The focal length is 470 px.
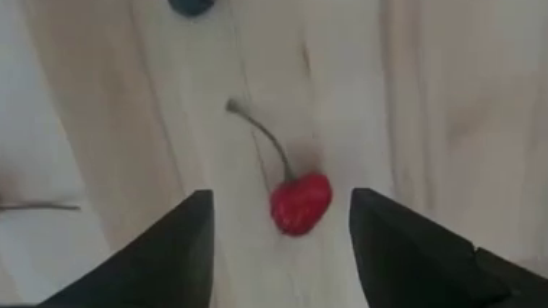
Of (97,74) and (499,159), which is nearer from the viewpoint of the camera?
(97,74)

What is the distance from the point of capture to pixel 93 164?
0.17 metres

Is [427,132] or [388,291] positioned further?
[427,132]

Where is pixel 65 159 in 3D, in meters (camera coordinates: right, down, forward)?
(-0.075, 0.002, 0.164)

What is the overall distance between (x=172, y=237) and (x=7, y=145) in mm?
113

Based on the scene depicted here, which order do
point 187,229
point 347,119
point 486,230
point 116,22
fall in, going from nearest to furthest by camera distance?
point 187,229, point 116,22, point 347,119, point 486,230

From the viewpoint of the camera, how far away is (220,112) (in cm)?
16.0

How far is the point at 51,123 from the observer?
0.16m

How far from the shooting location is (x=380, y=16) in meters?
0.15

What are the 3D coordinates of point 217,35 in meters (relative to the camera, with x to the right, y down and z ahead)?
(-0.018, -0.038, 0.149)

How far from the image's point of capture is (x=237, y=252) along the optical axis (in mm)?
186

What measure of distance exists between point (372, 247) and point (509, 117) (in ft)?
0.33

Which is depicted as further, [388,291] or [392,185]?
[392,185]

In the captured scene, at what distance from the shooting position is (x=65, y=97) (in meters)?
0.15

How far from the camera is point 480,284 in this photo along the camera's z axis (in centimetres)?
6.6

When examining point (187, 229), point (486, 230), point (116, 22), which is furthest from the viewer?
point (486, 230)

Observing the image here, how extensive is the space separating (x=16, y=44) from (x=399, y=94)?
0.423ft

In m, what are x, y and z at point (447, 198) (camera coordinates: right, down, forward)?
(0.065, 0.017, 0.182)

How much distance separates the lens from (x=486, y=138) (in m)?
0.17

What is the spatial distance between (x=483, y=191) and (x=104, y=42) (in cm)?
14.6

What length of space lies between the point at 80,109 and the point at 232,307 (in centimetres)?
10.1

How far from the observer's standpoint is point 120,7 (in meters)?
0.14

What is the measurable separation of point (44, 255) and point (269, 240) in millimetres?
89
